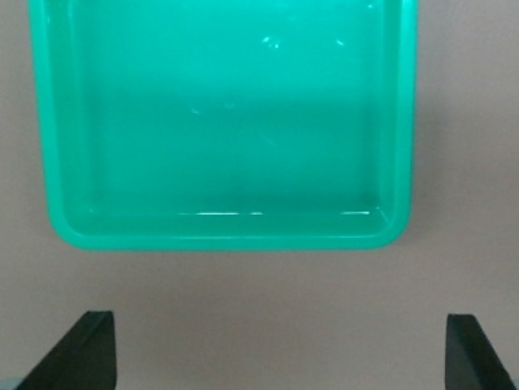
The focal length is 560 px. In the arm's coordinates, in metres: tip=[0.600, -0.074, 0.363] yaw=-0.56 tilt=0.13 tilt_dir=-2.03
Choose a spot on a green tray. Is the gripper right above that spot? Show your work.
Green tray: at (228, 96)
Spot straight below the gripper: (300, 94)
Gap right in the picture ~ -0.067 m
Gap up in the picture ~ 0.000 m
Picture right, in the arm's axes = (cos(yaw), sin(yaw)) = (cos(-0.56), sin(-0.56)) = (0.847, -0.531)
Picture up, in the arm's axes = (-sin(yaw), cos(yaw)) = (0.531, 0.847)
Move = gap right * picture right + gap up * picture up = -0.067 * (0.847, -0.531) + 0.000 * (0.531, 0.847) = (-0.057, 0.036) m
Goal = tip + move = (0.600, -0.074) + (-0.057, 0.036) = (0.543, -0.038) m
Distance to move = sqrt((-0.057)**2 + 0.036**2) = 0.067 m
Lined up (within 0.02 m)? 0.067 >= 0.02, so no
